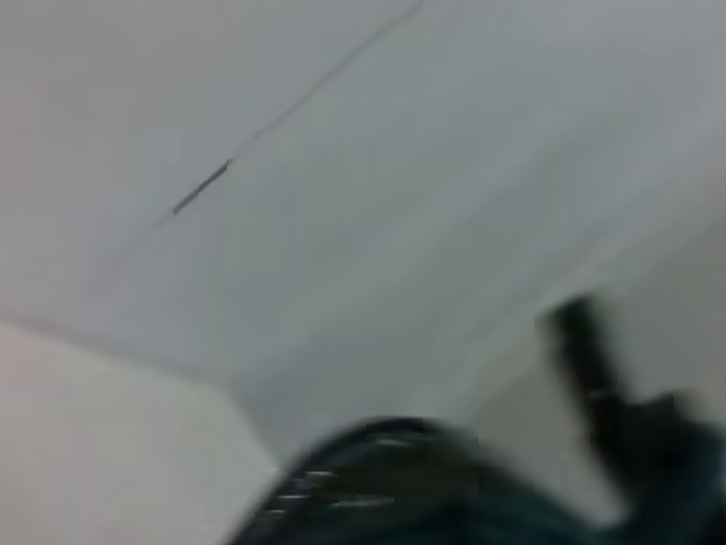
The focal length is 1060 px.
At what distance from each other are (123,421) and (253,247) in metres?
0.149

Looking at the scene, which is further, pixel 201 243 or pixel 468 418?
pixel 468 418

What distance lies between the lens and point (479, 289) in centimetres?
113.9

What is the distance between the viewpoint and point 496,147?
2.802 feet

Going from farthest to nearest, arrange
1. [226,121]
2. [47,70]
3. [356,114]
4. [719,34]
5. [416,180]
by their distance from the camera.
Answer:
[719,34] → [416,180] → [356,114] → [226,121] → [47,70]

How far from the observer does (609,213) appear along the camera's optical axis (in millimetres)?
1233

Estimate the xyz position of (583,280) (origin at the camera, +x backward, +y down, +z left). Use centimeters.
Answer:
(-142.2, 1.0, -29.7)

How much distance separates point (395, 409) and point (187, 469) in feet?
2.140

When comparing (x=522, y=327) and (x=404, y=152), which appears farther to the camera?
(x=522, y=327)

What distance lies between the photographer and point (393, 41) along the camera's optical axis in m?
0.629

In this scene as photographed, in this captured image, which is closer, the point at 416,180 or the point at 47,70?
the point at 47,70

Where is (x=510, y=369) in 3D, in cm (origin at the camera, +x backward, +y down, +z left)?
(-158.8, 14.6, -22.2)

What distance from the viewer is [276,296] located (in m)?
0.816

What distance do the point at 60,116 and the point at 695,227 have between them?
1.293 m

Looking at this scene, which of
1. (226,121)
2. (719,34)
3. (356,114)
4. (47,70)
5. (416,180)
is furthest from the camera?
(719,34)

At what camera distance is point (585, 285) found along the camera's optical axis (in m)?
1.460

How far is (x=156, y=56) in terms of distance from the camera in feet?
1.672

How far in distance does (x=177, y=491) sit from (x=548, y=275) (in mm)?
727

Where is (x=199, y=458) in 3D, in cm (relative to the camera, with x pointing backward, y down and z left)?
(-72.3, 12.7, 11.1)

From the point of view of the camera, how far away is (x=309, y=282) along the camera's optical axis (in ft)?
2.740

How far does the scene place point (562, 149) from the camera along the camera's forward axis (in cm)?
95.5

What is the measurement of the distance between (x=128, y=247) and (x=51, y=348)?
0.247 ft

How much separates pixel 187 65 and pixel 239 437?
38.4 cm
